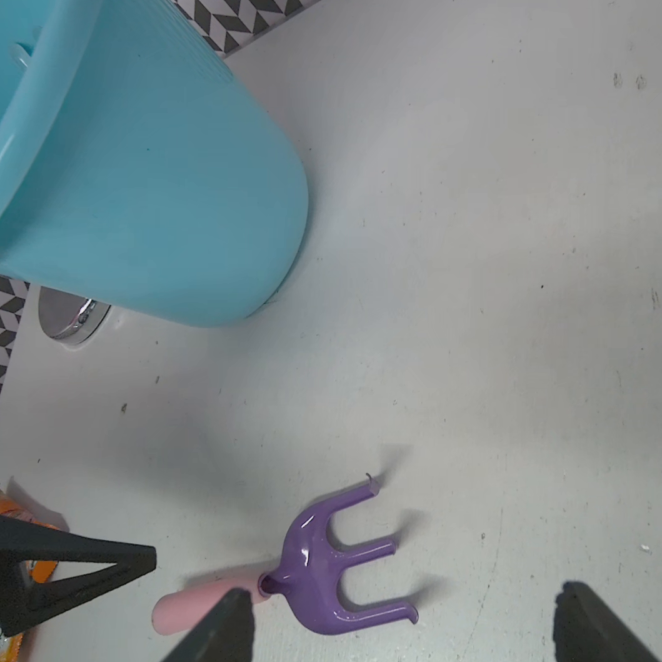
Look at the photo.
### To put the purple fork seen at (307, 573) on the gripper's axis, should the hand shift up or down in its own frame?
down

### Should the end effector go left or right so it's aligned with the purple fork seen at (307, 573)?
left

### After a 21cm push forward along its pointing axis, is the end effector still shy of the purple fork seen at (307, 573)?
no

